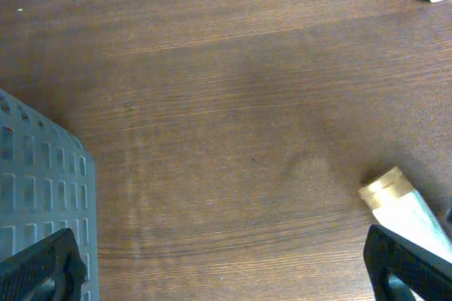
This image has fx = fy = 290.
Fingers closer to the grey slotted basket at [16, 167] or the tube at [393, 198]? the grey slotted basket
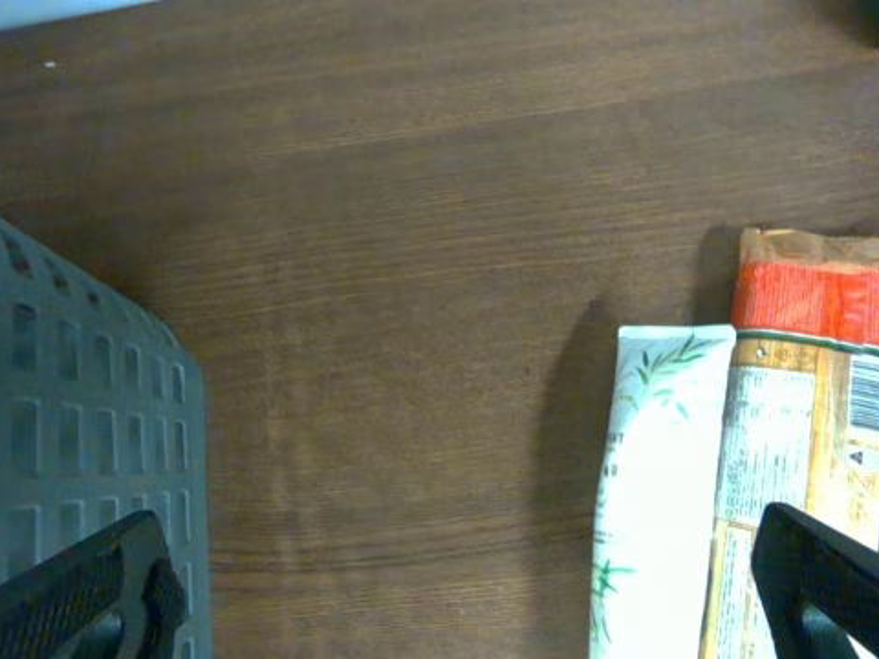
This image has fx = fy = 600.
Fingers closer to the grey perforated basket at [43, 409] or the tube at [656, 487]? the grey perforated basket
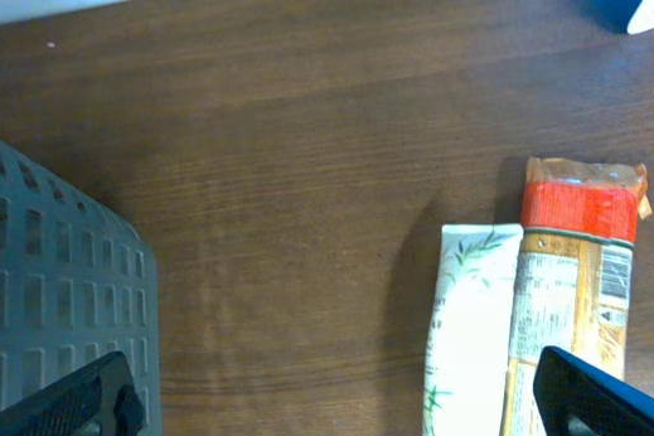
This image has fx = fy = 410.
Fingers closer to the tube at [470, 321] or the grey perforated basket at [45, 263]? the grey perforated basket
